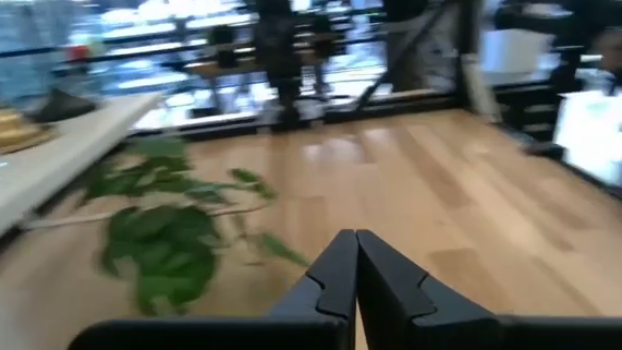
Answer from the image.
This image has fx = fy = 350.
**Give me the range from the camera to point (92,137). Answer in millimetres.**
About 293 millimetres.

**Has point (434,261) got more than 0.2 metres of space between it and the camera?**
Yes.

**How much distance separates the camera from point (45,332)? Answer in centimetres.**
About 32.3 centimetres.

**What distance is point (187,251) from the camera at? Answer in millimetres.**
About 265 millimetres.

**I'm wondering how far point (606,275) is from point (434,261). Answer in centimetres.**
About 14.6 centimetres.

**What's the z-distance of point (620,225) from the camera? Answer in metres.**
About 0.351 metres.

